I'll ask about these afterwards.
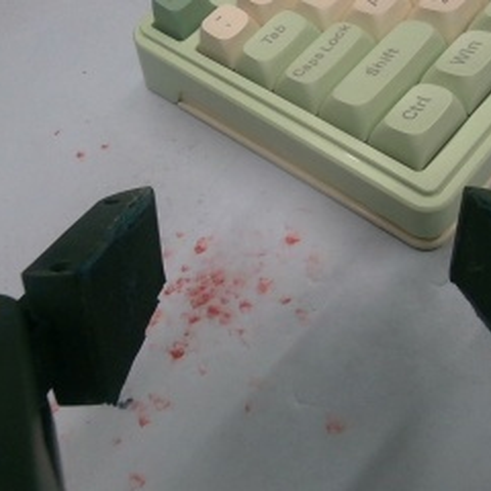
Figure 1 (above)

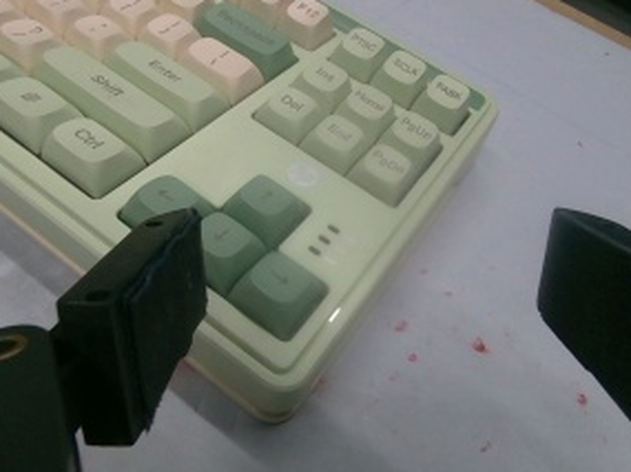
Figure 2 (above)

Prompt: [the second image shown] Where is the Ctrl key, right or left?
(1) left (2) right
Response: 1

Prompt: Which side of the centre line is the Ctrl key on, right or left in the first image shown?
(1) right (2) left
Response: 1

